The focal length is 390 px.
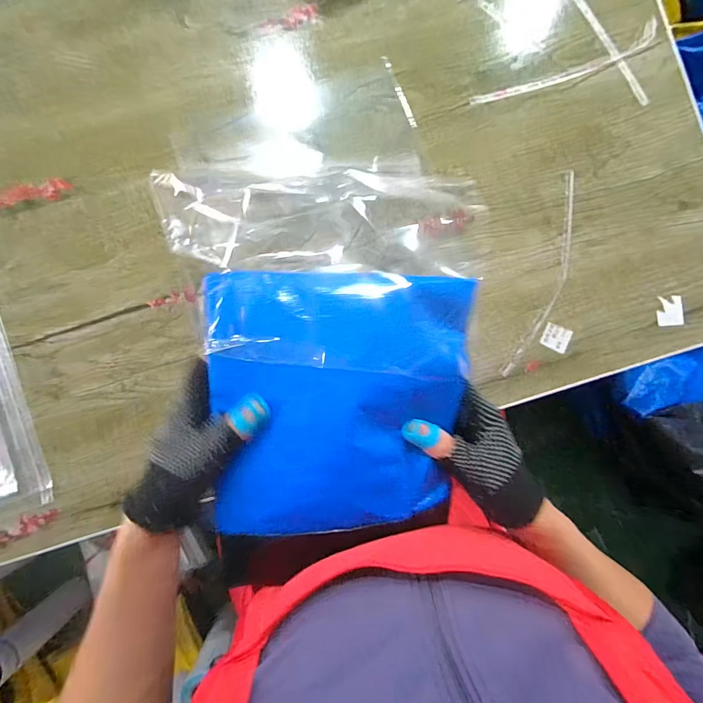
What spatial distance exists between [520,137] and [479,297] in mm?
191

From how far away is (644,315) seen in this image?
437mm

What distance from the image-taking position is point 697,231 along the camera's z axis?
43.8 cm

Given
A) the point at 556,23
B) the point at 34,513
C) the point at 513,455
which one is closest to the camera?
the point at 513,455

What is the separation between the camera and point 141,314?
16.64 inches

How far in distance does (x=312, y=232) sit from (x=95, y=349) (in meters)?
0.264

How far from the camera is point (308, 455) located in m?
0.283

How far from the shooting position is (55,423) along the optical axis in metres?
0.413

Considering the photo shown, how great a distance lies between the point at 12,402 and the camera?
411mm

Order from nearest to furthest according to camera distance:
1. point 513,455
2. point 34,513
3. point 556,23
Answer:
1. point 513,455
2. point 34,513
3. point 556,23

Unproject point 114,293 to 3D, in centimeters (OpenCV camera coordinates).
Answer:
(-25.7, -6.3, 42.2)

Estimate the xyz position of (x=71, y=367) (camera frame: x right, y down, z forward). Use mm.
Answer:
(-298, 18, 416)

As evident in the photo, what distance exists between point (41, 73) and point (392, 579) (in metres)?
0.607

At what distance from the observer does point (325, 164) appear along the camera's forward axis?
43.2cm

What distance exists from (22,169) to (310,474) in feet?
1.512

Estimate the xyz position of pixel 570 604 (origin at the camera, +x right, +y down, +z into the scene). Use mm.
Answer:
(133, 154, 238)

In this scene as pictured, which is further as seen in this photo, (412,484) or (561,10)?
(561,10)

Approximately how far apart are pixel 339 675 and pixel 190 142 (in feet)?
1.608

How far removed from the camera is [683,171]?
44.7 centimetres

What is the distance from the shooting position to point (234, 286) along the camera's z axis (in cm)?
28.9

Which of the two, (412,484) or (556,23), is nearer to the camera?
(412,484)

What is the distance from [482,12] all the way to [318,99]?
21.6 centimetres
